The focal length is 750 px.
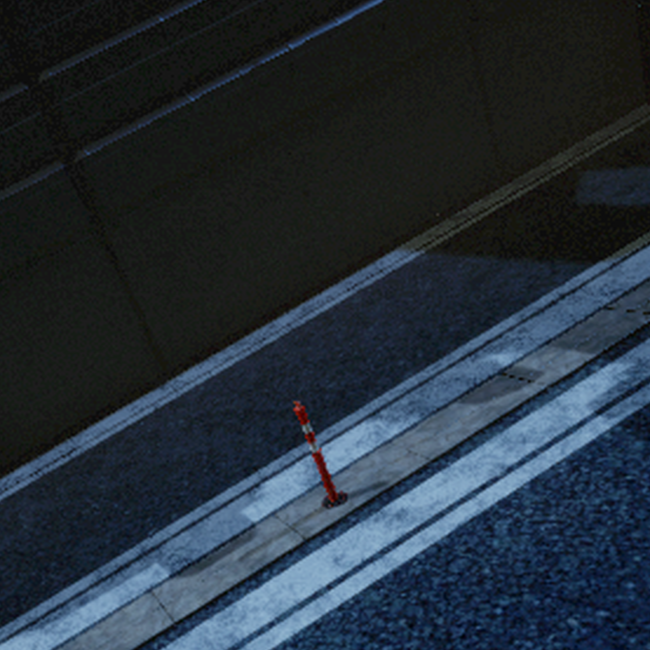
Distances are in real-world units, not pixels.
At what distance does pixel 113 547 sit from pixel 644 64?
36.4 feet

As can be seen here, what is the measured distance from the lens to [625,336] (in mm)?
7331

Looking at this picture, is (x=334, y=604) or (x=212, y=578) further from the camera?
(x=212, y=578)

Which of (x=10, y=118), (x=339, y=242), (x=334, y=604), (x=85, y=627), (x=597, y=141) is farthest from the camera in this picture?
(x=597, y=141)

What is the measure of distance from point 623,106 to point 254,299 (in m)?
6.82

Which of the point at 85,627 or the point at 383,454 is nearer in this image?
the point at 85,627

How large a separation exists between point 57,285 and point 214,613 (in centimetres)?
558

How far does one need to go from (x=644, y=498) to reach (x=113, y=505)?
4806 millimetres

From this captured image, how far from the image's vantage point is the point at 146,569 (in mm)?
6211

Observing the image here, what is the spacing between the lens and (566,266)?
9.22 metres

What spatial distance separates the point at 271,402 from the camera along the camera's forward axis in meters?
8.55

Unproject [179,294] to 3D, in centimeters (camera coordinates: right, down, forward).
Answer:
(-202, -40, 1044)

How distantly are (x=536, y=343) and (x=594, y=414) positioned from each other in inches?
61.1

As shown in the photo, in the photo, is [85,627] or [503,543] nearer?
[503,543]

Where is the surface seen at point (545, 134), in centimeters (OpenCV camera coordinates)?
(314, -268, 1330)

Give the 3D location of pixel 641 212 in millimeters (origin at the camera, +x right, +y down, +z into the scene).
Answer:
(3409, -1109, 9899)

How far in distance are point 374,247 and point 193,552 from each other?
668 cm

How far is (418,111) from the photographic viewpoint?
474 inches

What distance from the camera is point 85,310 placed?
32.0 ft

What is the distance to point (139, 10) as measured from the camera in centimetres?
960

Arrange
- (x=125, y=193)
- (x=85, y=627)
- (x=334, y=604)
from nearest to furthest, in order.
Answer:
(x=334, y=604) → (x=85, y=627) → (x=125, y=193)

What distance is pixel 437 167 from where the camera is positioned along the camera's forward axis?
12353 mm

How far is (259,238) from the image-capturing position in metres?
11.0
